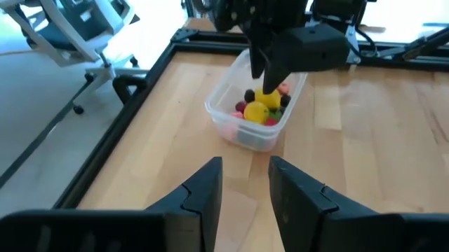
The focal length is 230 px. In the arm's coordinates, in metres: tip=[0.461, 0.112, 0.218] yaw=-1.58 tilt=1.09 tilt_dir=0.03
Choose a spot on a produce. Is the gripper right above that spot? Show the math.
Produce: pixel (256, 110)
Spot straight below the gripper: below the image
Gap right in the image ~ 0.025 m
Gap up in the image ~ 0.208 m
Image right, in the arm's axes = (cos(yaw), sin(yaw)) = (cos(-1.58), sin(-1.58)) = (-0.009, -1.000)
Image up, in the arm's axes = (-sin(yaw), cos(yaw)) = (1.000, -0.009)
Move = gap right * image right + gap up * image up = 0.025 * (-0.009, -1.000) + 0.208 * (1.000, -0.009) = (0.208, -0.027) m
Goal = tip + move = (0.461, 0.112) + (0.208, -0.027) = (0.669, 0.085) m
Length of the move = sqrt(0.208**2 + (-0.027)**2) = 0.210 m
Lined up (within 0.02 m)? 0.210 >= 0.02, so no
